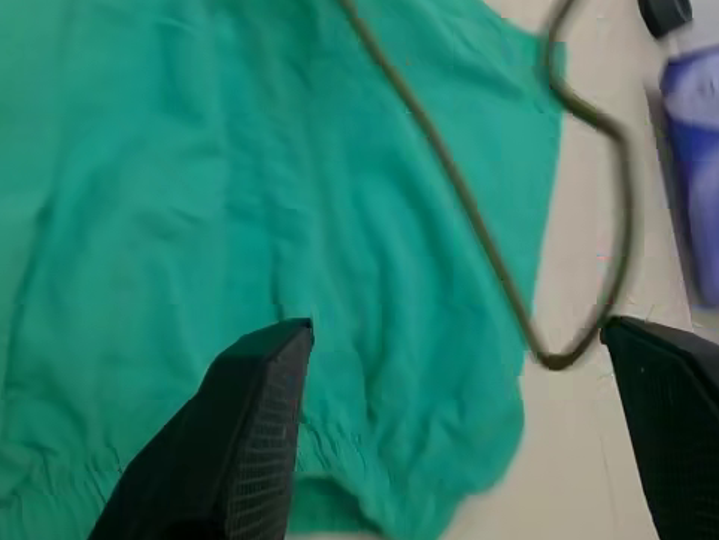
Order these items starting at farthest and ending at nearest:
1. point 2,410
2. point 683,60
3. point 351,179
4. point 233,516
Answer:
point 683,60, point 351,179, point 2,410, point 233,516

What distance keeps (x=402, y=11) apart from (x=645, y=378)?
0.783 feet

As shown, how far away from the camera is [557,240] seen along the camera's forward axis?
14.14 inches

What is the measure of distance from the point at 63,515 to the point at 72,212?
0.075 m

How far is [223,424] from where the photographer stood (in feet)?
0.227

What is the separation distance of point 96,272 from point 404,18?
194mm

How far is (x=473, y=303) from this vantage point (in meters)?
0.267

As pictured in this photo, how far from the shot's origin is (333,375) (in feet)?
0.694

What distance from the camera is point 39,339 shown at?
14.4 centimetres

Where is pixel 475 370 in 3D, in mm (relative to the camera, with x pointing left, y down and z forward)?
(-52, 45, 259)

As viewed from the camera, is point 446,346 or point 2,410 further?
point 446,346

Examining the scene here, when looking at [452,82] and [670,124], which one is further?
[670,124]

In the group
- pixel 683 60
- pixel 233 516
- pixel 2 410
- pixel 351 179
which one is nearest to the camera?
pixel 233 516

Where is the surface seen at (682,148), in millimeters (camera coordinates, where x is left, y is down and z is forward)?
(-301, -114, 526)

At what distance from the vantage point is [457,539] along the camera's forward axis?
0.243 metres

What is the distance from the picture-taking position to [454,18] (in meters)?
0.322

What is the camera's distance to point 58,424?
0.467 ft

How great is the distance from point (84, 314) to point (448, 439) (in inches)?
5.97

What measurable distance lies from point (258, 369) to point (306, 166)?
0.519 ft

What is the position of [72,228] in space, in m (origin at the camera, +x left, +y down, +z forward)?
(0.074, -0.011, 0.157)

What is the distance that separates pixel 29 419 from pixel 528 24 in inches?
14.99

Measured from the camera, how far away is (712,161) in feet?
1.670

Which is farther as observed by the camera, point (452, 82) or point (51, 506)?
point (452, 82)
